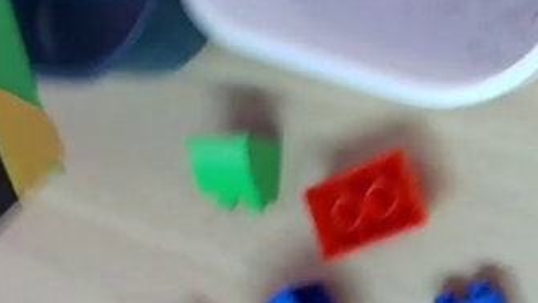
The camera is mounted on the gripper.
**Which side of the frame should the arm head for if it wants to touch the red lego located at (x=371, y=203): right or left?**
right

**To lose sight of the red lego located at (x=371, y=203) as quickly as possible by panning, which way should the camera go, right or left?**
left

